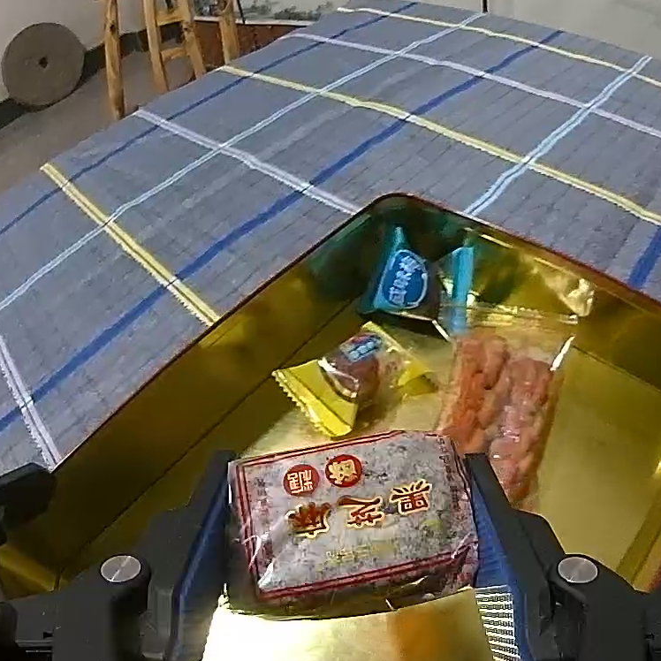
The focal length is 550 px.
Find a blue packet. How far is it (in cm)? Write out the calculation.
Pixel: (410, 284)
Opposite edges: (375, 269), (470, 290)
Apparent size = sqrt((470 - 375)^2 + (290 - 269)^2) = 97 px
Physical size ≈ 4.5 cm
Depth = focal length * physical size / apparent size = 550 * 4.5 / 97 = 25.5 cm
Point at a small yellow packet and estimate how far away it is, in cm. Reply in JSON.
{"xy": [370, 368], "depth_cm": 21.5}
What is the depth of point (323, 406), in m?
0.21
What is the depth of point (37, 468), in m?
0.14
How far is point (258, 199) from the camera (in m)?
0.34
